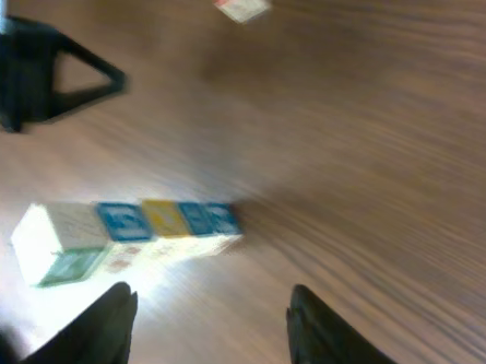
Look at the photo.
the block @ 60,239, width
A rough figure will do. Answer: Something like 0.04 m.
